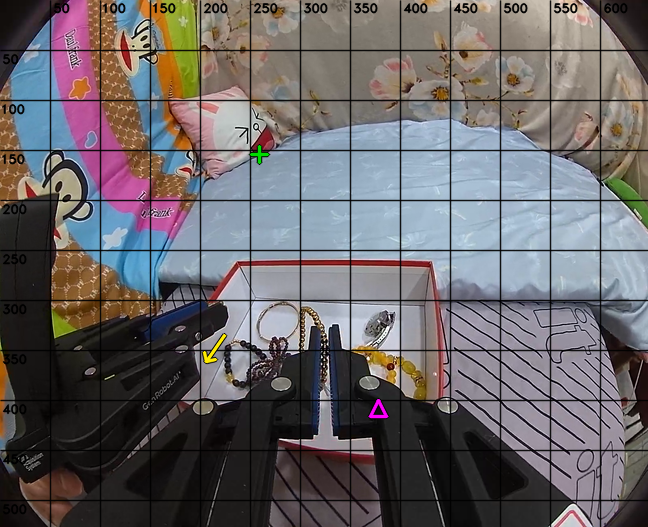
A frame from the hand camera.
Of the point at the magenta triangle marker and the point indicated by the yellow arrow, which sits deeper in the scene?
the point indicated by the yellow arrow
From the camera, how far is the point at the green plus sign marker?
85.4 centimetres
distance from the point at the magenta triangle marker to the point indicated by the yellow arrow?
23.6 centimetres
